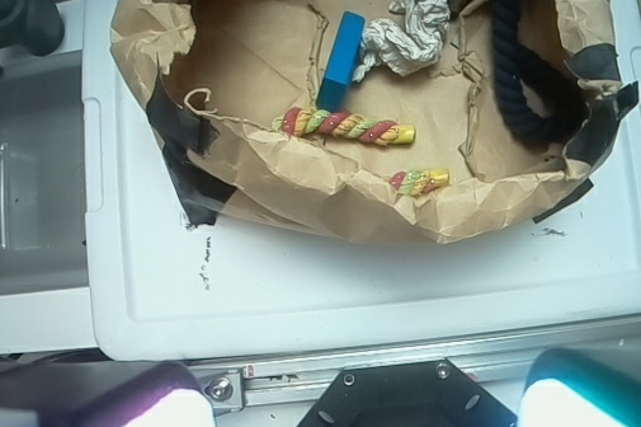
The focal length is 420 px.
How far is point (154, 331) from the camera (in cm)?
28.6
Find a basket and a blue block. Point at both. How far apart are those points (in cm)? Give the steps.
Basket: at (387, 201), depth ≈ 17.7 cm
Blue block: at (343, 60), depth ≈ 25.3 cm
Difference in the image plane ≈ 9.5 cm
Depth difference = 25.3 − 17.7 = 7.6 cm
Total distance = √(difference in the image plane² + depth difference²) = √(9.5² + 7.6²) = 12.2 cm
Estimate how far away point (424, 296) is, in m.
0.284
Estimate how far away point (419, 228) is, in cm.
18.3
